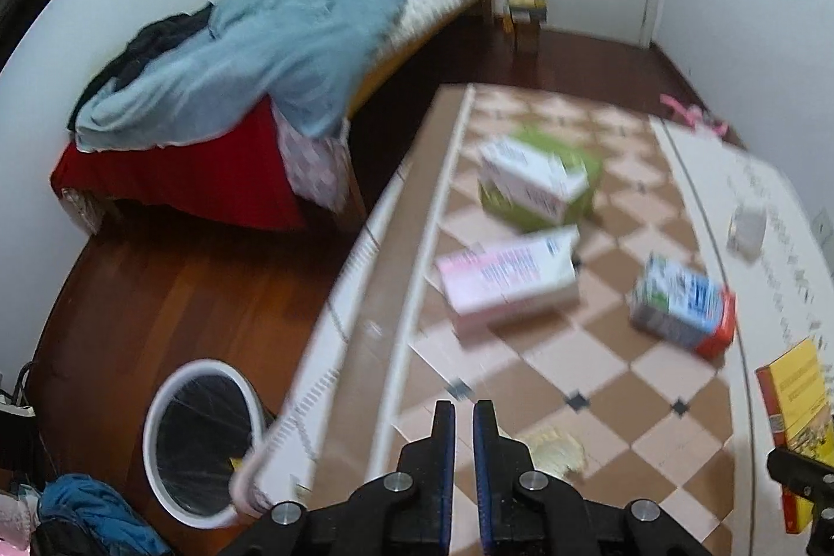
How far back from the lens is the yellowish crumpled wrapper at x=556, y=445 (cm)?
22.4
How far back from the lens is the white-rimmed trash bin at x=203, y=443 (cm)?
49.7
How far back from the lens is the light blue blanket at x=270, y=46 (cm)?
43.0
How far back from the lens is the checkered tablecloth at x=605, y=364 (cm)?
25.1
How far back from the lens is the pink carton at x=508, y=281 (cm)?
24.8
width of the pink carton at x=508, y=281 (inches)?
2.3
